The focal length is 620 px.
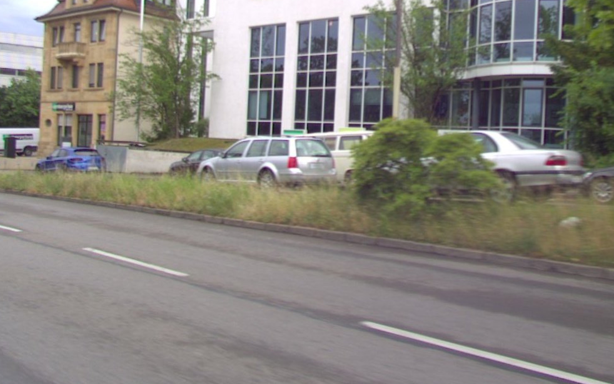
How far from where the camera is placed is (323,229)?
11354 mm

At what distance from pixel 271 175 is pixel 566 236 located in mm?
8139

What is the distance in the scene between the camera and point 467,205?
1054cm

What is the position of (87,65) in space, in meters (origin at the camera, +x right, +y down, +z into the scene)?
(-16.28, -9.15, 47.11)

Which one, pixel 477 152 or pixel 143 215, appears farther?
pixel 143 215

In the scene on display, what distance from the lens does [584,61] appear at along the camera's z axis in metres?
18.5

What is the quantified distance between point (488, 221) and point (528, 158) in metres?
2.05

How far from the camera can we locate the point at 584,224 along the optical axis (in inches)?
333

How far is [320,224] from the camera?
11.5 metres

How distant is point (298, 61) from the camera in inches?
1286

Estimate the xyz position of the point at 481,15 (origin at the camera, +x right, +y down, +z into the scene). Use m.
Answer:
(7.49, -7.38, 25.89)

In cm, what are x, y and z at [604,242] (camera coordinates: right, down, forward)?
(388, 65, 794)

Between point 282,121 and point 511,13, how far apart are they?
653 inches

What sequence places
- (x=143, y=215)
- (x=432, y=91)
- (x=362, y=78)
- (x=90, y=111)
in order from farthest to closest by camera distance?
(x=90, y=111), (x=362, y=78), (x=432, y=91), (x=143, y=215)

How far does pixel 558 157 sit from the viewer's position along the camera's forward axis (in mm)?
10778

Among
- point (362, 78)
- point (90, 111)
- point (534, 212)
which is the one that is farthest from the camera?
point (90, 111)

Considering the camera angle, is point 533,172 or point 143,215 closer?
point 533,172

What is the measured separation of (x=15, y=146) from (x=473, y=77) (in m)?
46.9

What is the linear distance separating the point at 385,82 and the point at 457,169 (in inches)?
551

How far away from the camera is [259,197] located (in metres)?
13.9

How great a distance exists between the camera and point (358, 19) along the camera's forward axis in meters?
29.6

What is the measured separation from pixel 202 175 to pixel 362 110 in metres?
14.7

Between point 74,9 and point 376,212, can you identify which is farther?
point 74,9
